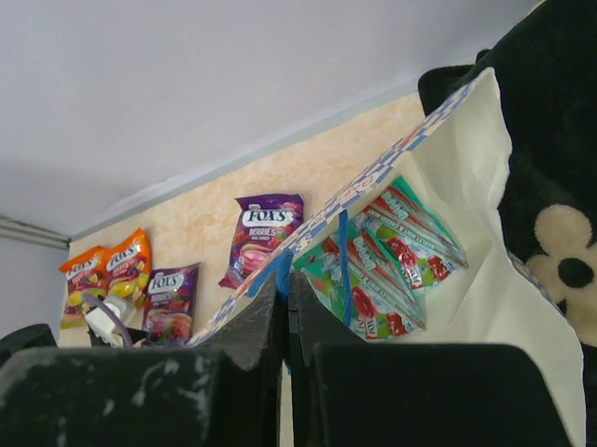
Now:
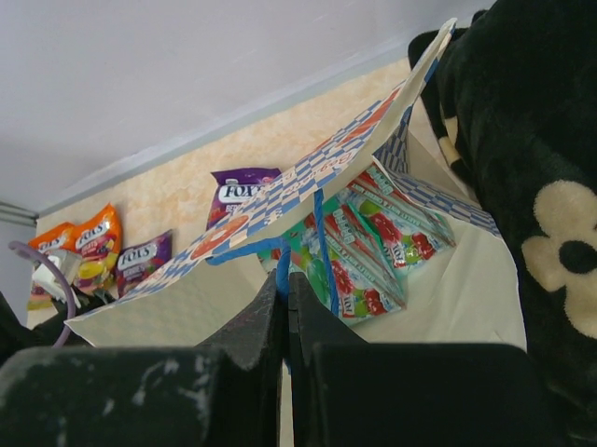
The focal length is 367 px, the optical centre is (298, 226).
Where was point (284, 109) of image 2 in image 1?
[303, 139]
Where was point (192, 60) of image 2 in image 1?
[220, 97]
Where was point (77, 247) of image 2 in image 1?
[108, 269]
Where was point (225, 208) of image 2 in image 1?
[248, 231]
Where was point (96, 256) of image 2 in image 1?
[127, 277]
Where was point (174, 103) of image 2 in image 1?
[202, 135]
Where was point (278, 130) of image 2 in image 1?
[297, 159]
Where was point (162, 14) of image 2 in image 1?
[195, 59]
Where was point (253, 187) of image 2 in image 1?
[275, 212]
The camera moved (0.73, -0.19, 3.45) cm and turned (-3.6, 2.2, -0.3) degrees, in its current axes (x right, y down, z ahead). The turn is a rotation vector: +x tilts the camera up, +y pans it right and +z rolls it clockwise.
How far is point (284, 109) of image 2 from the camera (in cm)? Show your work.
In image 1: (303, 139)
Lens distortion: small
With the camera's turn undone = (303, 139) rotated by (3.6, -2.2, 0.3) degrees = (289, 114)
Shift in x = 289 - 284 = 5 px, too small to triangulate
Depth by eye ≈ 57.7 cm
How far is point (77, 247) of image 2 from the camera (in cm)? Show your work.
In image 1: (108, 269)
Lens distortion: small
With the camera's turn undone = (108, 269) rotated by (3.6, -2.2, 0.3) degrees = (91, 245)
Shift in x = 91 - 77 = 14 px
Pixels from centre = 91 - 298 = -207 px
Depth = (focal length * move right - pixels from centre * move ahead) / shift = (367 * 0.73 - (-207) * 3.45) / 14 = (267.91 - (-714.15)) / 14 = 982.06 / 14 = 70.1 cm
